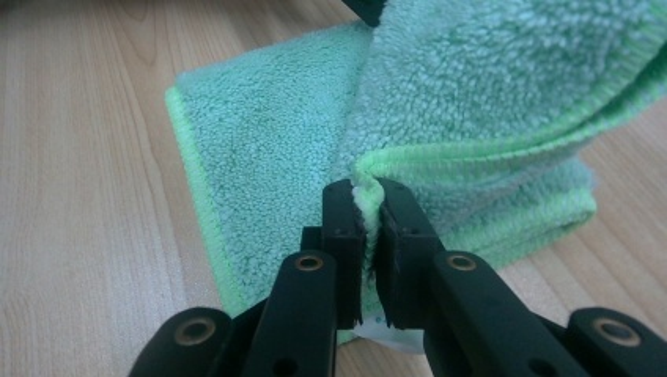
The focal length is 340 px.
For this image, determine the depth of pixel <491, 93>. Reply in plain English.
Answer: The depth is 85 mm.
Is it pixel <628, 121> or pixel <524, 71> that's farther from the camera? Reply in plain English.
Answer: pixel <628, 121>
Find the depth of pixel <390, 27>. Reply in plain English.
Answer: About 102 mm from the camera.
